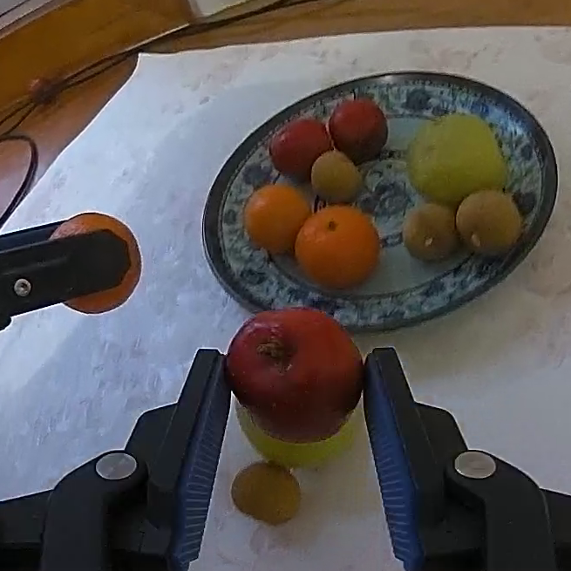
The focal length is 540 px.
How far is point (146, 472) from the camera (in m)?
0.08
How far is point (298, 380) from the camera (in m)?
0.11
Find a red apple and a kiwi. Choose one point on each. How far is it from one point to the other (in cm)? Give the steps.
Red apple: at (295, 374), depth ~ 10.6 cm
Kiwi: at (489, 217), depth ~ 20.4 cm
Difference in the image plane ~ 8.4 cm
Depth difference = 20.4 - 10.6 = 9.8 cm
Distance = sqrt(difference in the image plane**2 + depth difference**2) = sqrt(8.4**2 + 9.8**2) = 12.9 cm
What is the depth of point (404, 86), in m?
0.31
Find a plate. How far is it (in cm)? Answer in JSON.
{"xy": [407, 292], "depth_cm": 22.2}
